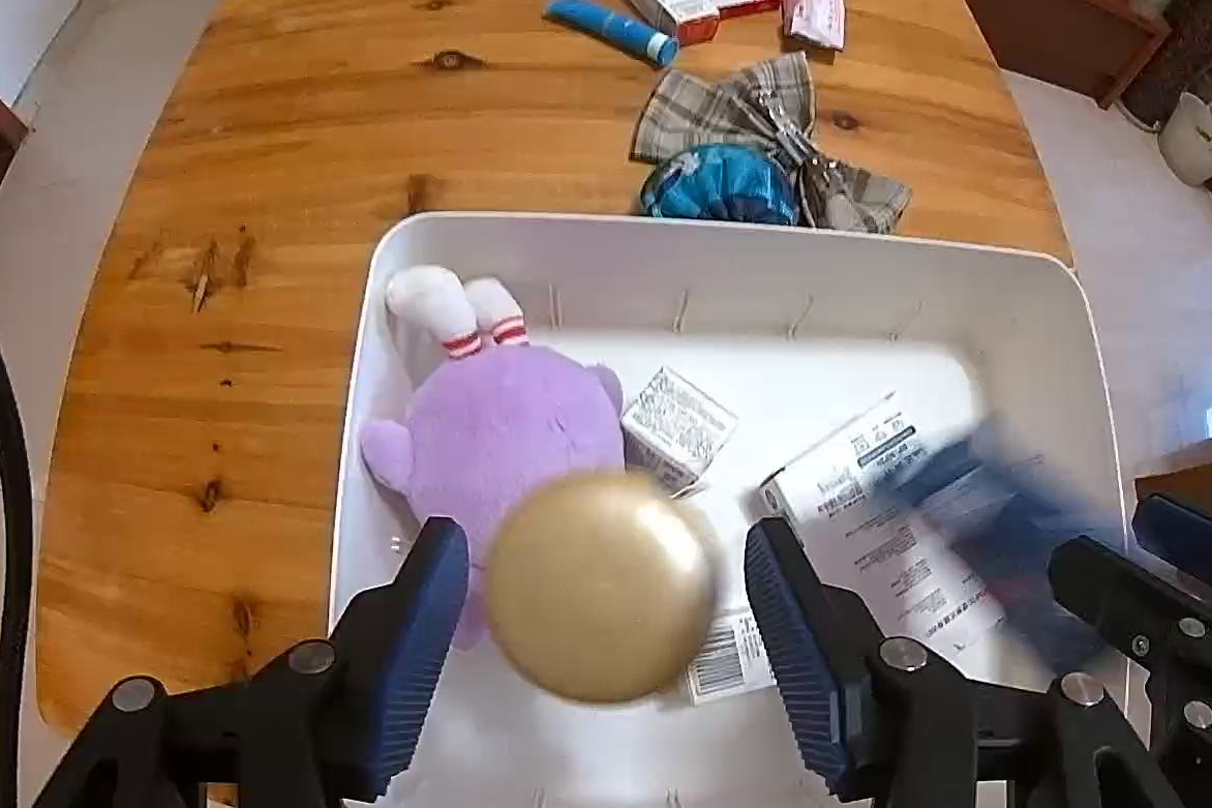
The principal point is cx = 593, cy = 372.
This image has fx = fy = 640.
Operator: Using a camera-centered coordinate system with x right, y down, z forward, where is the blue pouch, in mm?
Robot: (58, -84, 280)
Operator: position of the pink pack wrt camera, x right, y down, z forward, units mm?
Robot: (144, -234, 342)
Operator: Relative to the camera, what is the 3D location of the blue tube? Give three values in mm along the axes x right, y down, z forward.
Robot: (10, -203, 340)
